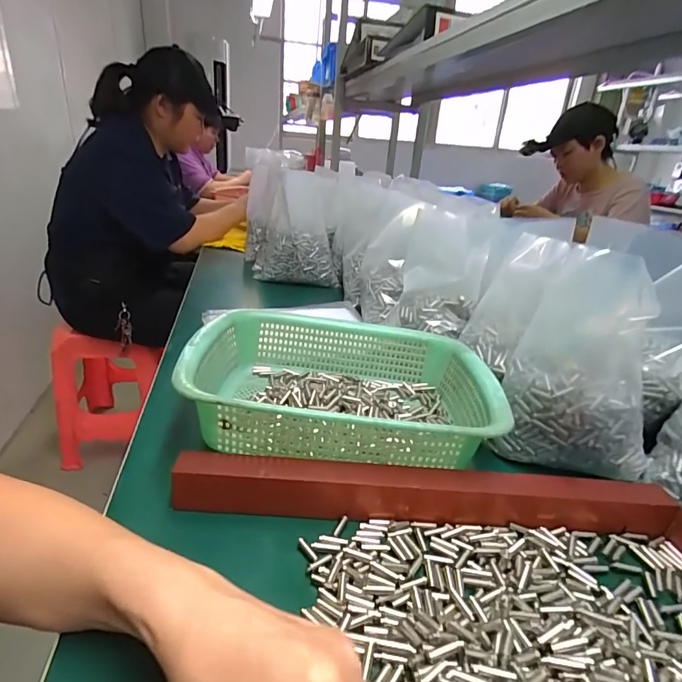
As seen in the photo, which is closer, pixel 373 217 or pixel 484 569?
pixel 484 569

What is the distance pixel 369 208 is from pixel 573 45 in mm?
452

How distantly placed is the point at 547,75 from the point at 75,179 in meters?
1.119

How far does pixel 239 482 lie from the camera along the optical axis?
326mm

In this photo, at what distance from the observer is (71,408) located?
1.343 metres

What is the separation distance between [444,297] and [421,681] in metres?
0.439

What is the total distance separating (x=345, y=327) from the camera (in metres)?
0.540

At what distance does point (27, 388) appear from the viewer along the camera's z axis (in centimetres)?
130.9

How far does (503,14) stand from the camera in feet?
2.010

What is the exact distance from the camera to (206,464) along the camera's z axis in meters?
0.333

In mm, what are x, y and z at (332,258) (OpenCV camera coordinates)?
(-19, -177, 932)

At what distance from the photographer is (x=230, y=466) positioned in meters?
0.338

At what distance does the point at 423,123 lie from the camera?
1.662 m

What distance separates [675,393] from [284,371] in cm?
41.4

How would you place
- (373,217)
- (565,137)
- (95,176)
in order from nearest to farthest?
(373,217) → (95,176) → (565,137)

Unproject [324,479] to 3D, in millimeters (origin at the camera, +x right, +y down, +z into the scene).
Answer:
(-13, 106, 332)

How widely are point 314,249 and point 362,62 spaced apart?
2.145 ft

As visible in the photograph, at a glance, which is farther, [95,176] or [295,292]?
[95,176]

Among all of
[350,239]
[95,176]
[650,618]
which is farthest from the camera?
[95,176]

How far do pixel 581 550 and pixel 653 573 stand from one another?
0.049 metres

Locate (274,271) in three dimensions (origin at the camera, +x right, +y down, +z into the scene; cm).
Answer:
(-13.9, -14.4, 90.2)

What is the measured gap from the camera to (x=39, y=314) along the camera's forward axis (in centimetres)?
122.8

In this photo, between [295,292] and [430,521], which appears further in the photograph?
[295,292]
